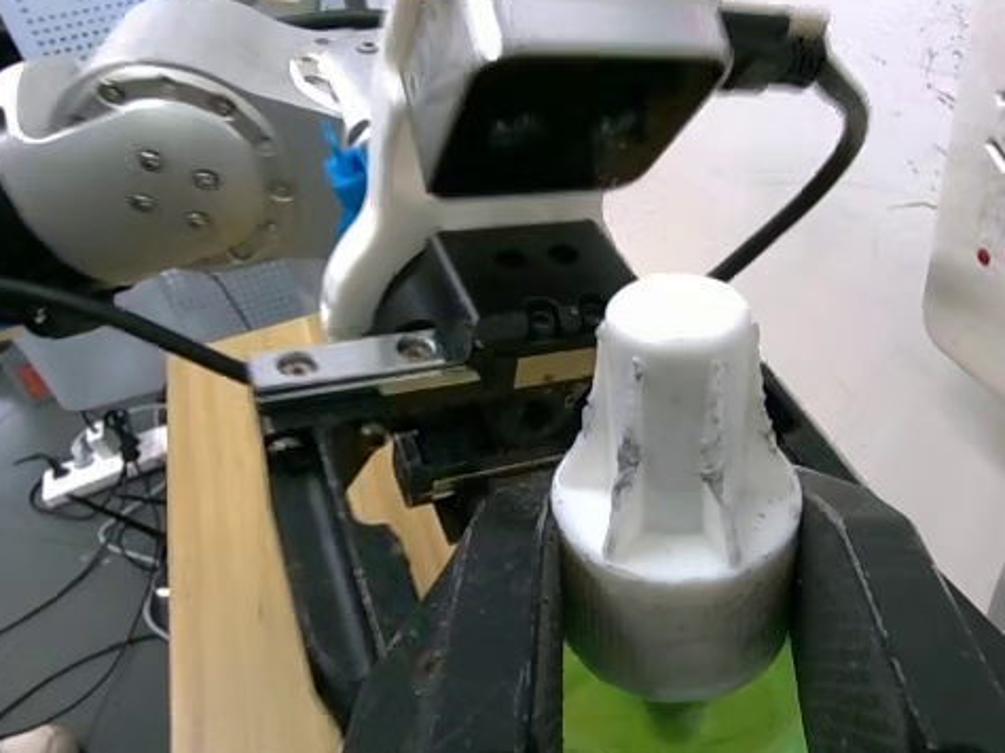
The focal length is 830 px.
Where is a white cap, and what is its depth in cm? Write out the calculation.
Pixel: (675, 493)
Opposite edges: (677, 276), (677, 701)
Span in pixels = 701 - 276 = 425 px
True span ≈ 4.4 cm
Distance = focal length * true span / span in pixels = 830 * 4.4 / 425 = 8.6 cm
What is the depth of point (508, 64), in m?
0.100
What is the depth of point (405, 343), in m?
0.138
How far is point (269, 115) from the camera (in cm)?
19.2
